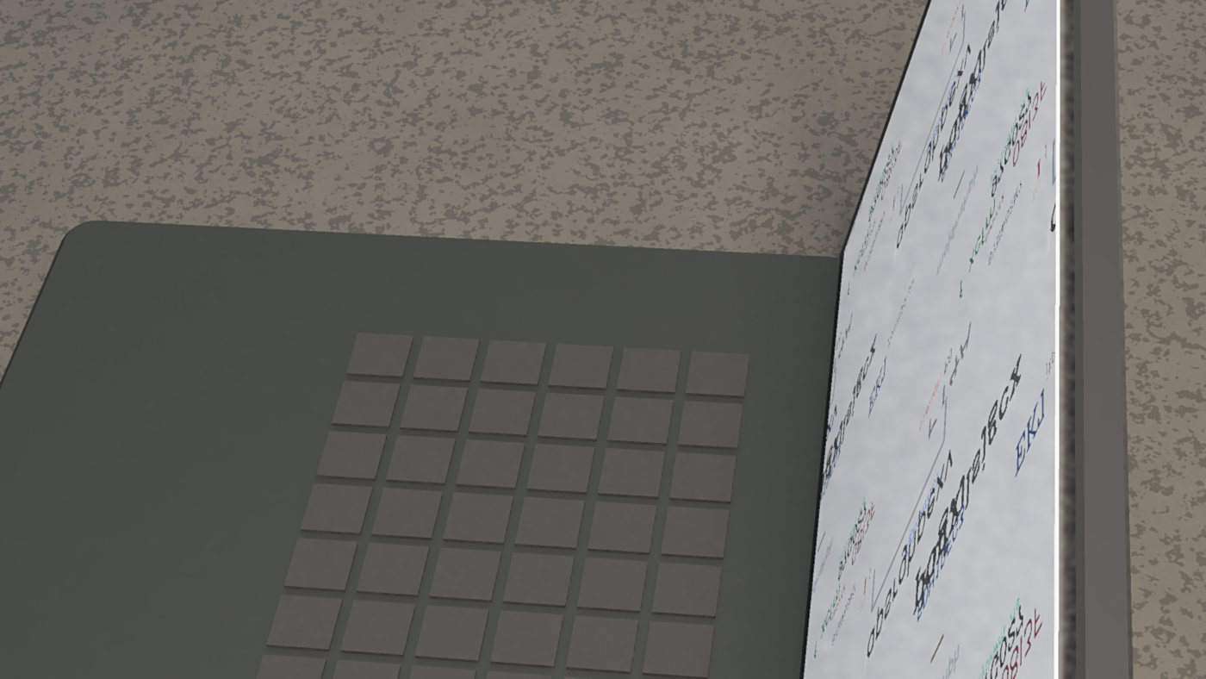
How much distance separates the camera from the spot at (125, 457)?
0.644 m.

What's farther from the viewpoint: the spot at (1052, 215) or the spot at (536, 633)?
The spot at (536, 633).

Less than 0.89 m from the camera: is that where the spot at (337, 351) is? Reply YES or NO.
YES.

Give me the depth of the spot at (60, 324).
0.683 m.

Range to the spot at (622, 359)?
0.658 m.

